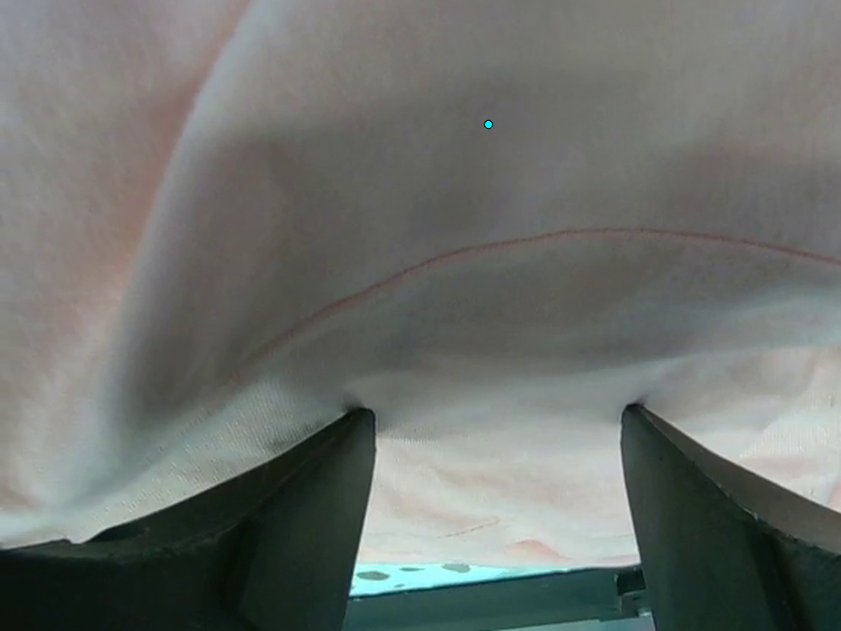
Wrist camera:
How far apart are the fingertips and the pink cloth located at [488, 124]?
The Euclidean distance from the gripper fingertips to the pink cloth located at [488, 124] is 8.3cm.
